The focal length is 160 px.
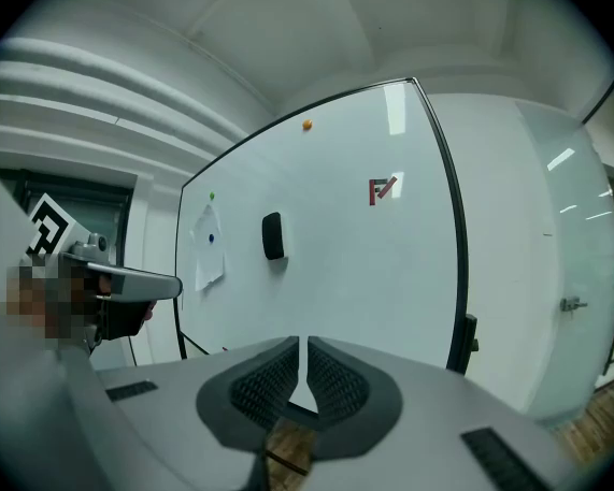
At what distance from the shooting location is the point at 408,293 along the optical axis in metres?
0.266

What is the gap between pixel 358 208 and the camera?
0.328 metres

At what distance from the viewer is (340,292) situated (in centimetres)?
32.8

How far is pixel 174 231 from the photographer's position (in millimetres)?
933

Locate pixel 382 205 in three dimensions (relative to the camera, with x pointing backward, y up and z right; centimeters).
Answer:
(-30.5, 8.0, 15.0)

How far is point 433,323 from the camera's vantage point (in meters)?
0.234

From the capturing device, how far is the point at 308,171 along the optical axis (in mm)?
397

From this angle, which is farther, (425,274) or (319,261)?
(319,261)

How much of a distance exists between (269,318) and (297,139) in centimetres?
51.5

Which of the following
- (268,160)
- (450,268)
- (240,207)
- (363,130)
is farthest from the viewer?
(240,207)

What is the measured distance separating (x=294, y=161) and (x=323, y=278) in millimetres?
322

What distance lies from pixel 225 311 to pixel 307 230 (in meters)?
0.416

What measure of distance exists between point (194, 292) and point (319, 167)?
2.425ft

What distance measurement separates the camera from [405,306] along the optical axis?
264 millimetres

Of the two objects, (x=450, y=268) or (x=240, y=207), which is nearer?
(x=450, y=268)

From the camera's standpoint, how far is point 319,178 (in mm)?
379

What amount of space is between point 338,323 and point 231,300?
365mm

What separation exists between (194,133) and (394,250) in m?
1.216

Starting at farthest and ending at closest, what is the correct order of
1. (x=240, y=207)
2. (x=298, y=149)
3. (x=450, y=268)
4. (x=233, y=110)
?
(x=233, y=110), (x=240, y=207), (x=298, y=149), (x=450, y=268)

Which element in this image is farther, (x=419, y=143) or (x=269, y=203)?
(x=269, y=203)

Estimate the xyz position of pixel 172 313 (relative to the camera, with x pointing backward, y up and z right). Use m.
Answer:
(-0.821, -0.434, -0.878)

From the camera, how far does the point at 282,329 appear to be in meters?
0.388

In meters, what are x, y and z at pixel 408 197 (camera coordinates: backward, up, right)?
(-0.281, 0.095, 0.195)
